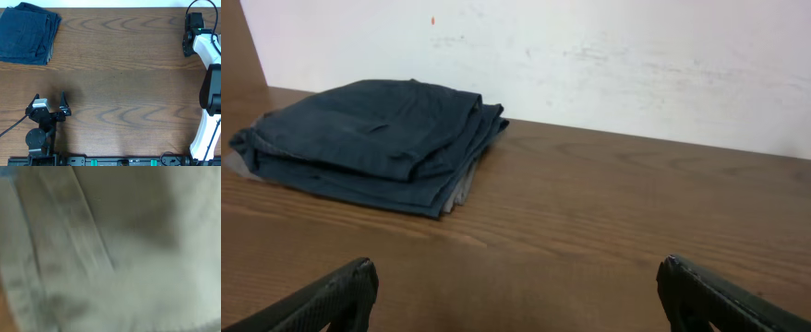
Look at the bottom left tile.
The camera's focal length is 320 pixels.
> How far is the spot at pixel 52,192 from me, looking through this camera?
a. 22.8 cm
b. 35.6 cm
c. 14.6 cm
c.
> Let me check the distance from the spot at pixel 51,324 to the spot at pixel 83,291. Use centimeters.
2.3 cm
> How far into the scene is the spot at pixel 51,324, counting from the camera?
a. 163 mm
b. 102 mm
a.
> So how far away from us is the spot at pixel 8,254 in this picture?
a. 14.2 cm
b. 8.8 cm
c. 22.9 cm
a.
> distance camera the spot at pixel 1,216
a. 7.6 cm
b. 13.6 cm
b.
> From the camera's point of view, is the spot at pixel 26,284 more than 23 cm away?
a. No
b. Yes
a.
